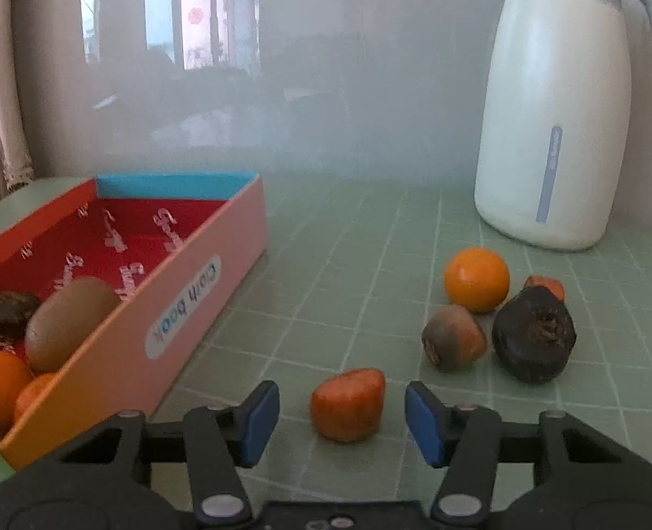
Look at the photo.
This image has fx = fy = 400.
What depth would a depth sensor at the camera report for pixel x=438, y=263?
A: 84.9 cm
B: 58.6 cm
C: 40.4 cm
D: 27.8 cm
D
What depth would a depth sensor at the camera report for pixel x=36, y=432?
A: 9.5 cm
B: 19.3 cm
A
What depth would a depth sensor at the camera report for pixel x=556, y=380?
A: 58.4 cm
B: 31.9 cm
C: 17.5 cm
C
What depth would a depth sensor at the camera report for pixel x=557, y=261?
A: 44.3 cm
B: 27.8 cm
C: 70.5 cm
B
What depth would a depth sensor at the camera report for pixel x=92, y=203?
A: 45.1 cm
B: 30.7 cm
B
